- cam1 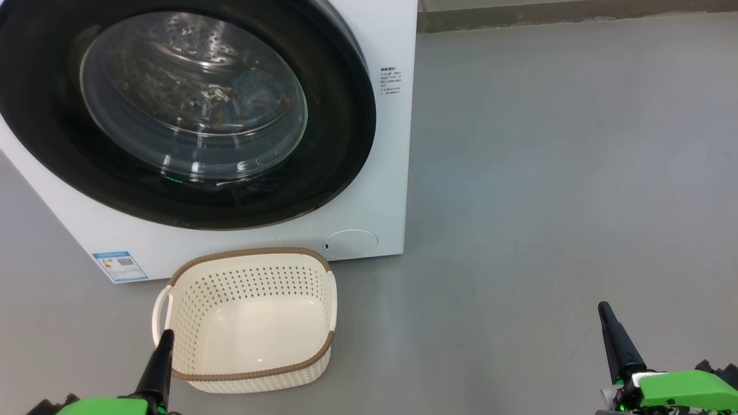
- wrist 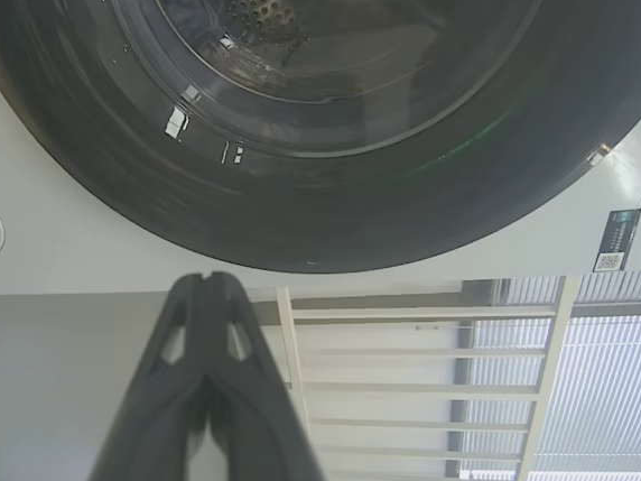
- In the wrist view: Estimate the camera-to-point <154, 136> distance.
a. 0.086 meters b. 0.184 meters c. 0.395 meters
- c. 0.395 meters
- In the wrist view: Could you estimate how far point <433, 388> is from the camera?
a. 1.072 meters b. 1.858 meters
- b. 1.858 meters
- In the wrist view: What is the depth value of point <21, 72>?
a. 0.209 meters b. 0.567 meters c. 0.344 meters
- c. 0.344 meters
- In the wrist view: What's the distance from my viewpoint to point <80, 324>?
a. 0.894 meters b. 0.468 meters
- a. 0.894 meters
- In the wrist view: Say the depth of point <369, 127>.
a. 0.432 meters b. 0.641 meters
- a. 0.432 meters
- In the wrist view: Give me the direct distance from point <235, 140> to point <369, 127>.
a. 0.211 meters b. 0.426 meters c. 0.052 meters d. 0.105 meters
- d. 0.105 meters
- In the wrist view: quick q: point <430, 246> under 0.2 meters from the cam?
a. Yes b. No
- b. No
